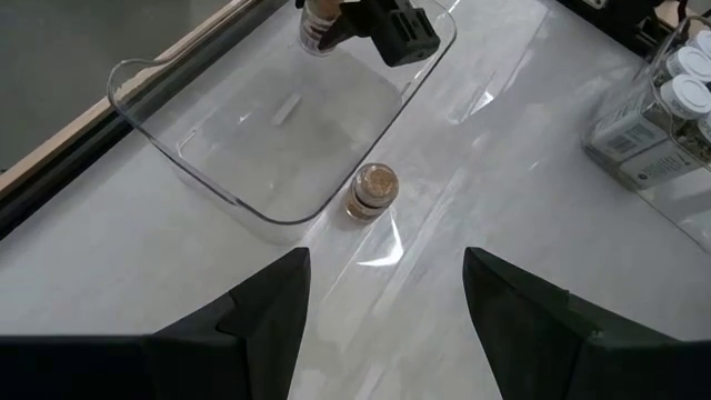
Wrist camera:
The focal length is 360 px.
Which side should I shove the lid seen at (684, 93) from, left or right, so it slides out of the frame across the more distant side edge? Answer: right
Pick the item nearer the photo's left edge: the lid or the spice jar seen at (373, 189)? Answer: the spice jar
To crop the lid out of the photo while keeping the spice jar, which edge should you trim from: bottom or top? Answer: top
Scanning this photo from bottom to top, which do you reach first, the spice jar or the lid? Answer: the spice jar
